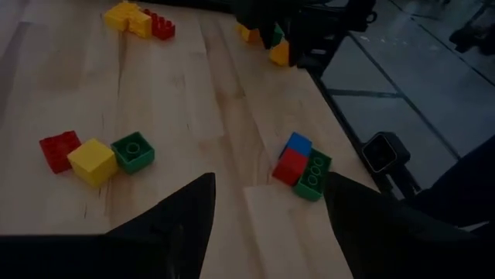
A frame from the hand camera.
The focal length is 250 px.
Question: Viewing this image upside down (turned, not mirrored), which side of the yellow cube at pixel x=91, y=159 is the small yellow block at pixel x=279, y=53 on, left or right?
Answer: left

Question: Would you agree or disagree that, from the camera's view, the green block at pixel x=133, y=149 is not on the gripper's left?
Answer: disagree

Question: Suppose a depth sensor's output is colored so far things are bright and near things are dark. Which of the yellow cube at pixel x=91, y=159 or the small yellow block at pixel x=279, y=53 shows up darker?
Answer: the yellow cube

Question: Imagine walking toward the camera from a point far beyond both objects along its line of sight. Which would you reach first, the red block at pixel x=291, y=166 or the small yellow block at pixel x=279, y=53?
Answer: the small yellow block

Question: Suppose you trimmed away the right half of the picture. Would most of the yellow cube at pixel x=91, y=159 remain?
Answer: yes

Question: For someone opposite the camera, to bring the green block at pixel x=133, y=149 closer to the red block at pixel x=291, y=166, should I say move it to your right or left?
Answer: left

